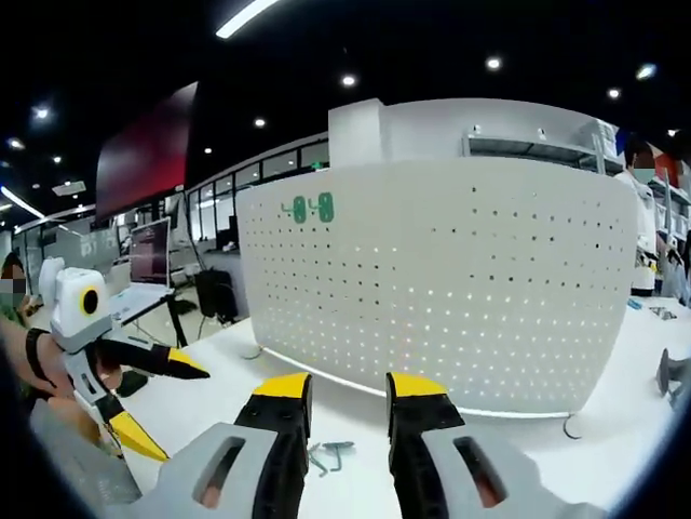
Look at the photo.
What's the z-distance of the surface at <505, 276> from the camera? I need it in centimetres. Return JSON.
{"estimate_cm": 22.8}
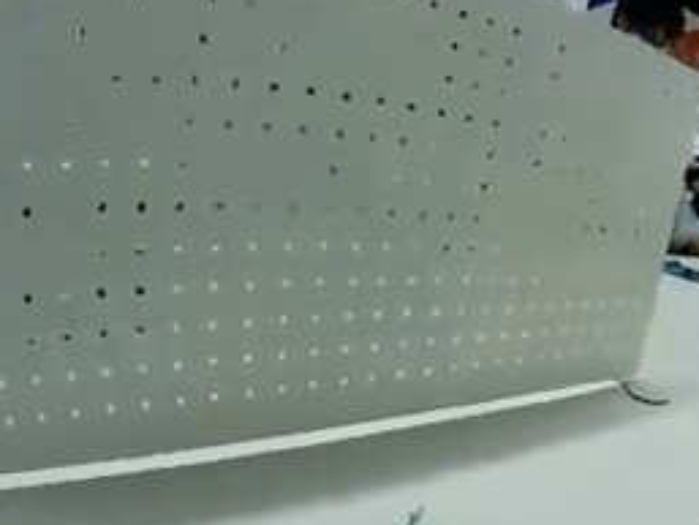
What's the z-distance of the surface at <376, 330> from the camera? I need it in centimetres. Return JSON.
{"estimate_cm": 44.2}
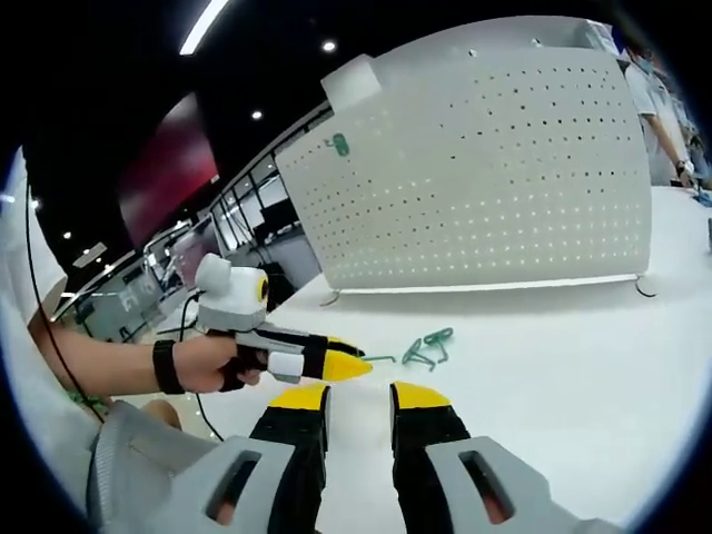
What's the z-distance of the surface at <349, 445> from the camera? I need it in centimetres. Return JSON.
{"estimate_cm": 21.1}
